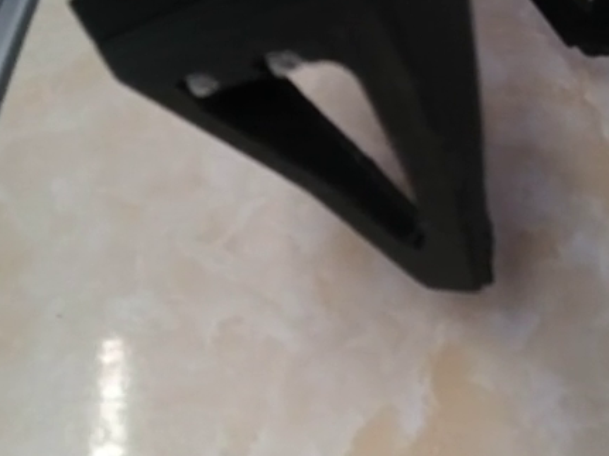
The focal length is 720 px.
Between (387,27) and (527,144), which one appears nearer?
(387,27)

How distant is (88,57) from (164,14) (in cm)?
14.7

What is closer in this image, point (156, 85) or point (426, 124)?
point (426, 124)

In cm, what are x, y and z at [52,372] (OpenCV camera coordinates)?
(-6.0, 3.5, 16.8)

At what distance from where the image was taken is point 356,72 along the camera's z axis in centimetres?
9.4

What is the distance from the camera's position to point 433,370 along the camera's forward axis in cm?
16.2

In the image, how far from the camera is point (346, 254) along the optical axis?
0.600ft

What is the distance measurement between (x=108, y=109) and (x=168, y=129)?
0.076ft

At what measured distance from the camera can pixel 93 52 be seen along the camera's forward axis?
238 mm

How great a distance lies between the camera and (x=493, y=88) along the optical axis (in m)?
0.217

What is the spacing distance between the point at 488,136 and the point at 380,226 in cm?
8.4

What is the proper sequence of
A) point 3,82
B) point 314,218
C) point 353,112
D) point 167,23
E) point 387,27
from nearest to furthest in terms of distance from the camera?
point 387,27 → point 167,23 → point 314,218 → point 353,112 → point 3,82

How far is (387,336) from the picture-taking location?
168 mm

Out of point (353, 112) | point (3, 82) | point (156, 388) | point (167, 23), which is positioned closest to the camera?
point (167, 23)

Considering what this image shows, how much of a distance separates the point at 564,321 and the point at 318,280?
2.41 inches

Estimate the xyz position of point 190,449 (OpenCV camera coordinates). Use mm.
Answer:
(-25, 49, 155)

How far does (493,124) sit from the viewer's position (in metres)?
0.208

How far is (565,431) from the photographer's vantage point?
0.151m

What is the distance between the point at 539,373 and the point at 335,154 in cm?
7.2

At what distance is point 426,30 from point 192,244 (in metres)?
0.112

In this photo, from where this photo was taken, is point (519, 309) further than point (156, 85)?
Yes

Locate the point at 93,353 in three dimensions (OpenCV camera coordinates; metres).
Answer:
(-0.051, 0.030, 0.170)

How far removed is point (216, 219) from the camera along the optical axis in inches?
7.56
